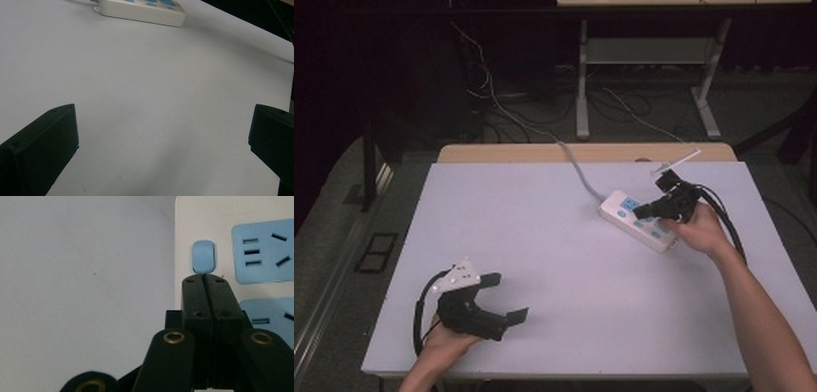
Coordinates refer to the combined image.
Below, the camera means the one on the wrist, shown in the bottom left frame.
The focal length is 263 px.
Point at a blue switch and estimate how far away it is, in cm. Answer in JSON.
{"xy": [204, 258], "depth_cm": 13.6}
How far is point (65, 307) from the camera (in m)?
0.179
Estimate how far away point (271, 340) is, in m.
0.068
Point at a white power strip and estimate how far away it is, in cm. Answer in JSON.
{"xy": [287, 197], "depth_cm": 14.0}
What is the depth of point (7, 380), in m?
0.169
